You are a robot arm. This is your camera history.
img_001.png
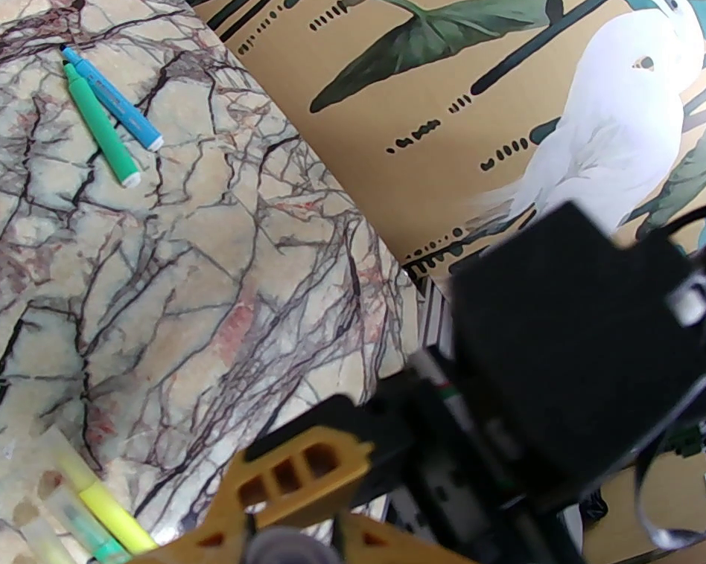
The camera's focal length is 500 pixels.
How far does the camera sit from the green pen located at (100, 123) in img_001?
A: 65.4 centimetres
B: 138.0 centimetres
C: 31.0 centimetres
C
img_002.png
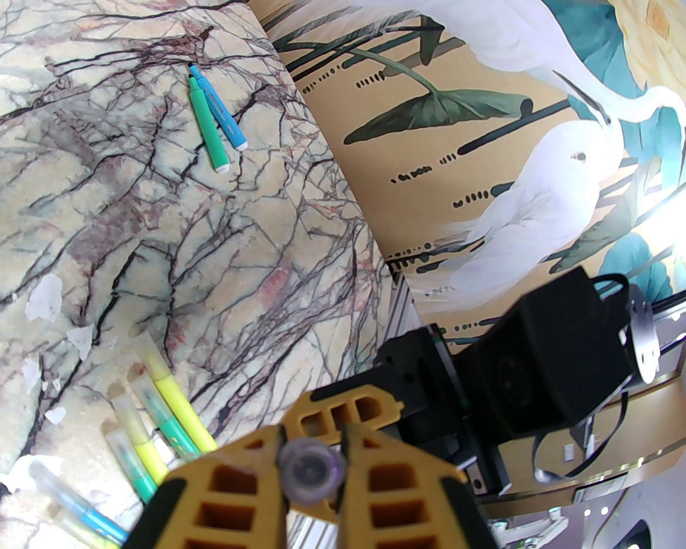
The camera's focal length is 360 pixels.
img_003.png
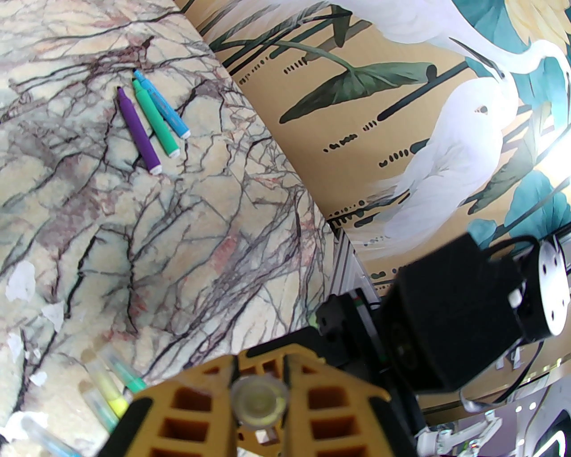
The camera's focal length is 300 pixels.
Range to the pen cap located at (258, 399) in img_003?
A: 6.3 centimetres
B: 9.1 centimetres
A
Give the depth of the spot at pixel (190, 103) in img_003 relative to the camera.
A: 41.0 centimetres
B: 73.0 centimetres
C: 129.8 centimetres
A
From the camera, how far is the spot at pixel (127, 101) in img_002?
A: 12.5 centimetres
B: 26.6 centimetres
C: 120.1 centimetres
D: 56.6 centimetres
B
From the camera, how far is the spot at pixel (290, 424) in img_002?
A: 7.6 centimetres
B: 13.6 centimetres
B
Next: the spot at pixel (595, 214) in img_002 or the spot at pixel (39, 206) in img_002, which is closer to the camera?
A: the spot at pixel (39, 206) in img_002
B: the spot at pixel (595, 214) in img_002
A
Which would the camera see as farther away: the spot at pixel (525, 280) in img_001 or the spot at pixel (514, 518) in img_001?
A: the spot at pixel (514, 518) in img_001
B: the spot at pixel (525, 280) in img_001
A
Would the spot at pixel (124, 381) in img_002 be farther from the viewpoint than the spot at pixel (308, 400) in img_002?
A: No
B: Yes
B
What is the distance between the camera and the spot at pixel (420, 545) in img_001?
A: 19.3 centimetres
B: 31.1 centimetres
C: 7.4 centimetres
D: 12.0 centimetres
C
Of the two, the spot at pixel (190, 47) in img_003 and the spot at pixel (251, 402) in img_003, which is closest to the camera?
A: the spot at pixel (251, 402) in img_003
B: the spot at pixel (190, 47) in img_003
A
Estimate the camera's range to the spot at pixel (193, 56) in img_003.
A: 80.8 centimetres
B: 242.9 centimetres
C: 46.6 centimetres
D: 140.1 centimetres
C
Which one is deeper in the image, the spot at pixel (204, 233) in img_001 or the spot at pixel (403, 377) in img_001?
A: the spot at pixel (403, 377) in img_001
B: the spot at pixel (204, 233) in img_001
B
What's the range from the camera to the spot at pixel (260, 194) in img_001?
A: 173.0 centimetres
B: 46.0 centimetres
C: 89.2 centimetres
B
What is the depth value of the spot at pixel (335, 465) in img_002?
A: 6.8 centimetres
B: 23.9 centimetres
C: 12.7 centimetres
A
